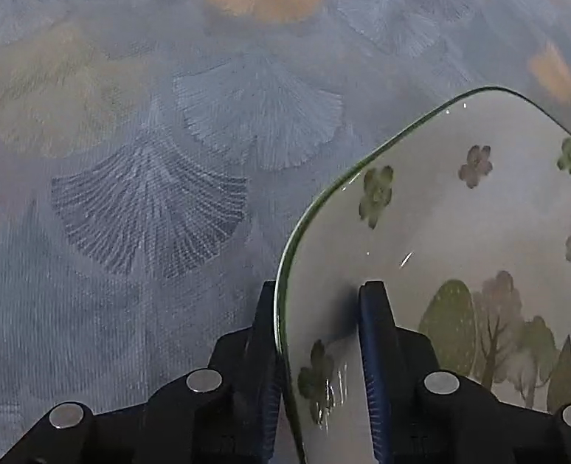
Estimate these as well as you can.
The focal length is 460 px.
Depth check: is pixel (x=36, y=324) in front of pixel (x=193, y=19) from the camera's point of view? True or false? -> True.
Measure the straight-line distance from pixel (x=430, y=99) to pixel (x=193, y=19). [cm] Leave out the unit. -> 10.1
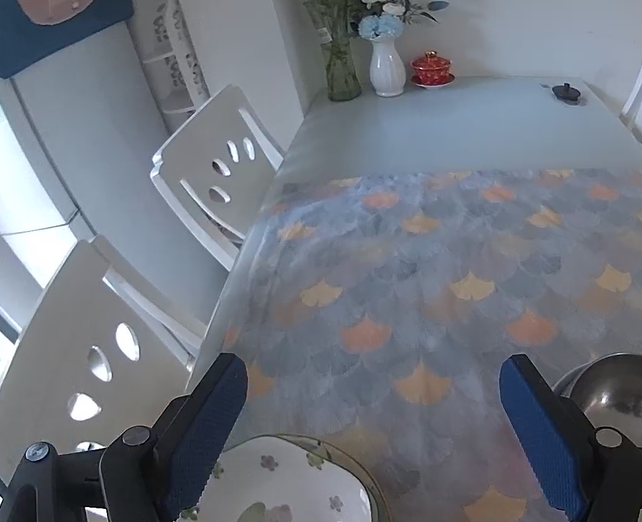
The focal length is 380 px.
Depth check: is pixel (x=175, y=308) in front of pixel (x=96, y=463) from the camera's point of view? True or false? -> False.
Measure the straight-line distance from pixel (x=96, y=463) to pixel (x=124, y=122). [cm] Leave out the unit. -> 119.3
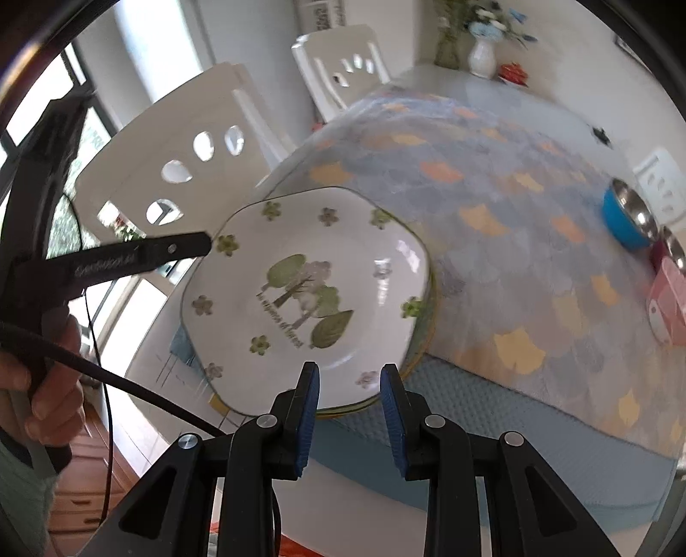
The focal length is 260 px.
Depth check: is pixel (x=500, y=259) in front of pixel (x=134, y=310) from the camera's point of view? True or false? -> True.
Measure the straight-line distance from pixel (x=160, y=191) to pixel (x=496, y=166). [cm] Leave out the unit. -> 48.0
